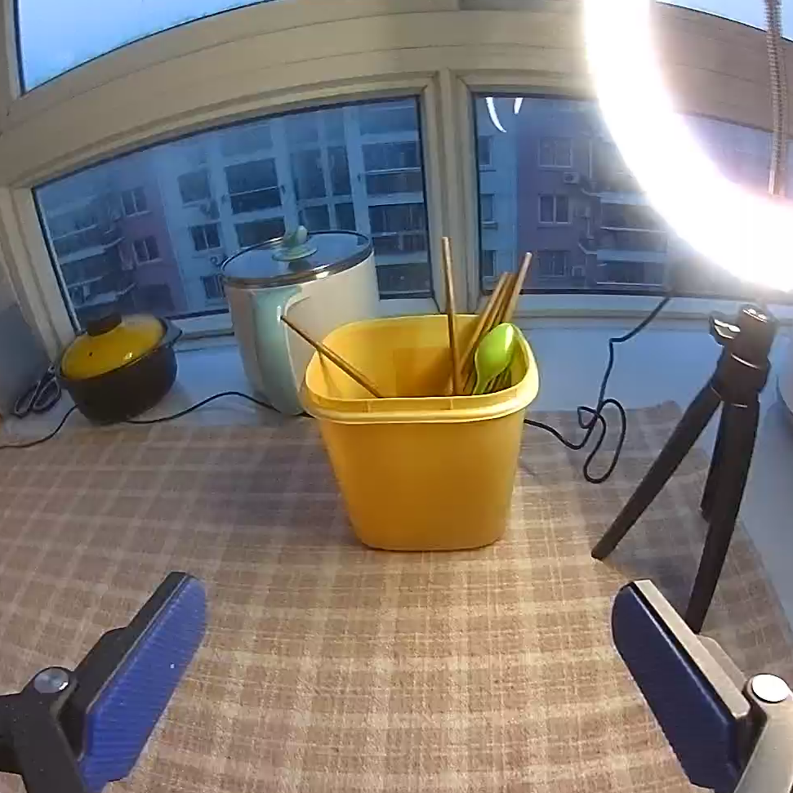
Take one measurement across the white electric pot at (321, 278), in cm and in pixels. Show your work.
Physical size ≈ 15.5 cm
Edge pixels: (236, 335), (378, 303)
Size in the image = √((378 − 236)² + (335 − 303)²) = 146 px
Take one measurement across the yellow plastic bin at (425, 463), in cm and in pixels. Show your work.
Physical size ≈ 17.1 cm
Edge pixels: (419, 316), (419, 550)
Size in the image = 550 − 316 = 234 px
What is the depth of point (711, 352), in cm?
58.3
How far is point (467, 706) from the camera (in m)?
0.268
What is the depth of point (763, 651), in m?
0.255
